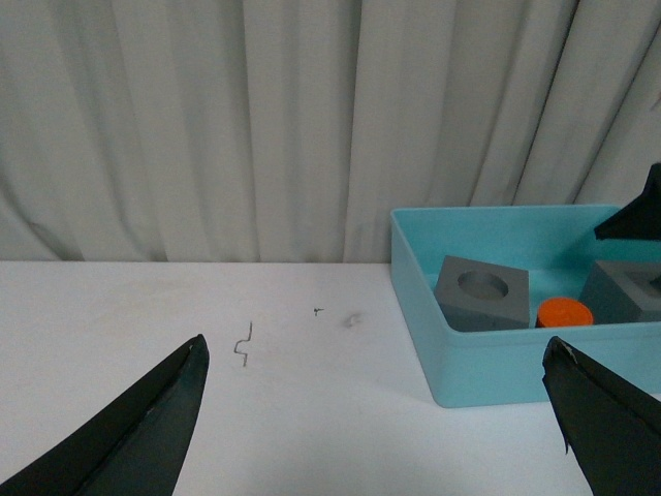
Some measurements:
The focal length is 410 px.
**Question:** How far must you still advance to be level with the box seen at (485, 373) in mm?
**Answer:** 182 mm

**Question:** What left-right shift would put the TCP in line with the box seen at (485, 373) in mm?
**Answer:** right: 128 mm

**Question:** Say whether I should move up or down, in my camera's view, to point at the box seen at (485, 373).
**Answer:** down

